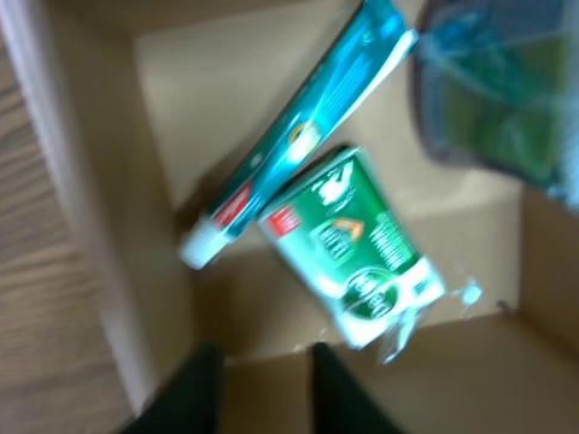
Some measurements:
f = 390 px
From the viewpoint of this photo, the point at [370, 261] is 0.184 m away.
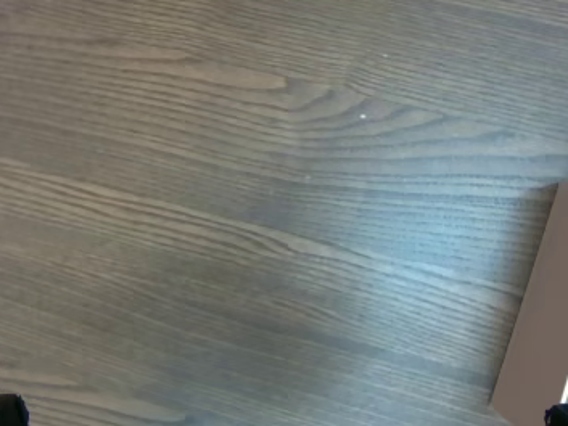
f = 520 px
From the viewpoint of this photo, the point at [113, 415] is 0.422 m away.
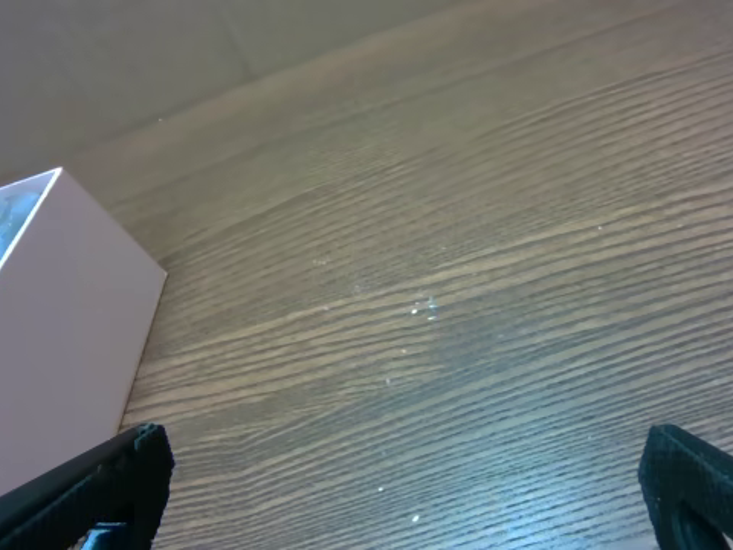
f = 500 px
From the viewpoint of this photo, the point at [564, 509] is 0.192 m away.
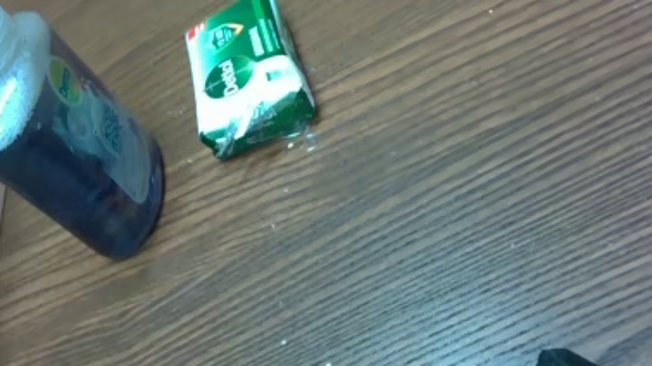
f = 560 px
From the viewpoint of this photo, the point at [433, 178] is 0.241 m away.
